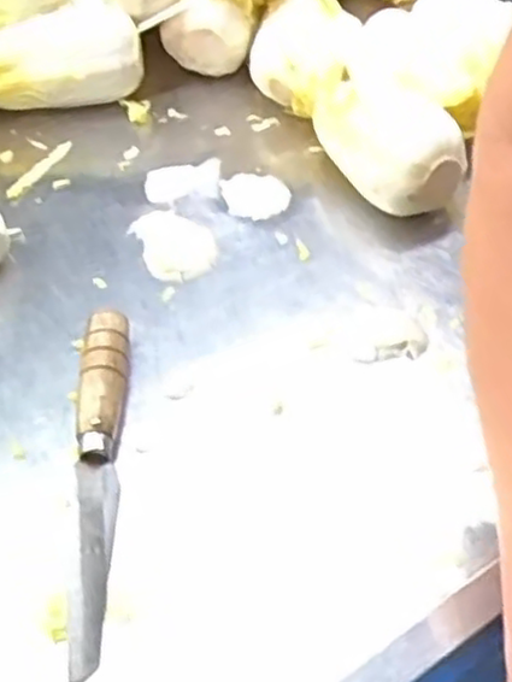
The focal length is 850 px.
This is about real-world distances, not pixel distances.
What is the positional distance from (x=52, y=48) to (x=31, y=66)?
0.021 metres

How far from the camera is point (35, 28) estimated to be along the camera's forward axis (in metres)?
0.633

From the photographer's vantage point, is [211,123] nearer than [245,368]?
No

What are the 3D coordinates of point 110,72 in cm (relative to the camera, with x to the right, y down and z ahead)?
(-11.3, -20.8, 64.4)

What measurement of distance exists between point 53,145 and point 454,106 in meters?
0.301

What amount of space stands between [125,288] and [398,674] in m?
0.289

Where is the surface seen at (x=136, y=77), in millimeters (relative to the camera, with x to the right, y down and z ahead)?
(-95, -210, 663)

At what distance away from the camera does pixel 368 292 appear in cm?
55.4

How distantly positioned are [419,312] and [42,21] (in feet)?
1.209

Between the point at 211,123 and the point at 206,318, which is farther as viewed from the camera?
the point at 211,123

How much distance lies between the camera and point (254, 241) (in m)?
0.581

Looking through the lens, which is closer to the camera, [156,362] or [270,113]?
[156,362]

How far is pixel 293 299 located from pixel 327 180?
11.5cm

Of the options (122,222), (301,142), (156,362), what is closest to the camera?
(156,362)

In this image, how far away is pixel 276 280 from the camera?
0.566m

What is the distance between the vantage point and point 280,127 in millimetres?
663

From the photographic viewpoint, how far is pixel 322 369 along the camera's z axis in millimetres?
530

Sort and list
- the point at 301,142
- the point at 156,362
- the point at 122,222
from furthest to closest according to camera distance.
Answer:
the point at 301,142
the point at 122,222
the point at 156,362

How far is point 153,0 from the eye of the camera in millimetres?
638

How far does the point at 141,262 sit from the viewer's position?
1.866 feet

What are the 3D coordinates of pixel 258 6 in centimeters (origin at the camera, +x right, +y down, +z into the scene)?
(0.2, -26.9, 66.7)

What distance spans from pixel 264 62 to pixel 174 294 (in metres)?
0.206

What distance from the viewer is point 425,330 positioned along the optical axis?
53.1cm
